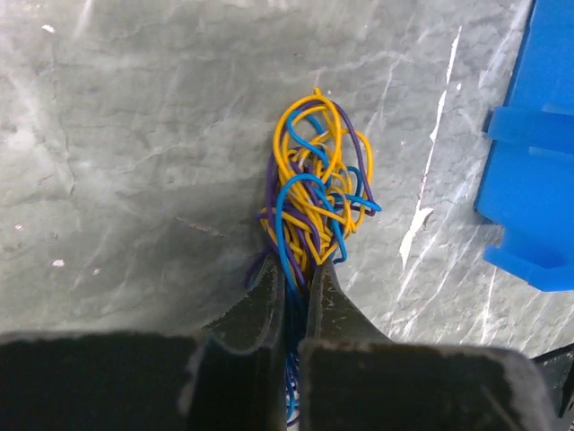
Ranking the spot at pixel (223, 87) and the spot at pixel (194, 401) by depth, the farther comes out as the spot at pixel (223, 87).
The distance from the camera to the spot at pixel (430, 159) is 18 cm.
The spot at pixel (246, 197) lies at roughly 15 cm from the camera.
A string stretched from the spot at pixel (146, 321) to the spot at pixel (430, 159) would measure 14 cm.
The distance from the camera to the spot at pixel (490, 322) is 25 cm.
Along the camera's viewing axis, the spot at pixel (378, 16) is 14 cm out.
